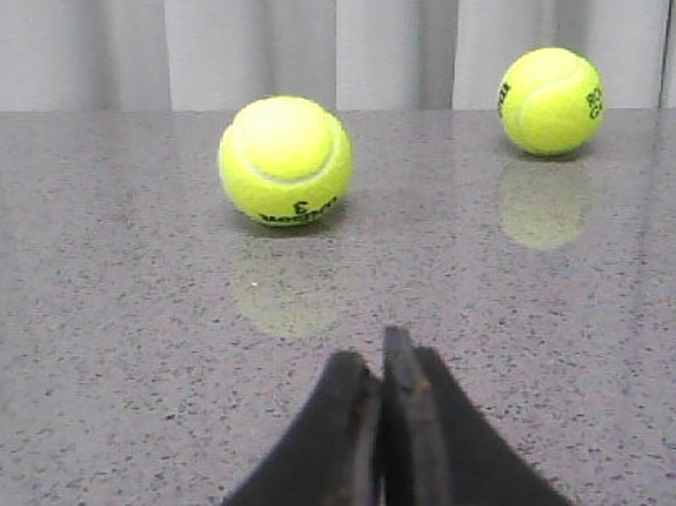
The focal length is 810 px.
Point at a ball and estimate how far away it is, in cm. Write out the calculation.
Position in the image: (283, 147)
Opposite edges: (218, 161), (352, 161)
Size in the image = 352 − 218 = 134 px
Real size ≈ 6.6 cm
Depth = focal length × real size ÷ size in the image = 810 × 6.6 ÷ 134 = 39.9 cm
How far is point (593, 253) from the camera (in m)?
0.39
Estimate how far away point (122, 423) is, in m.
0.27
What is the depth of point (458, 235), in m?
0.41
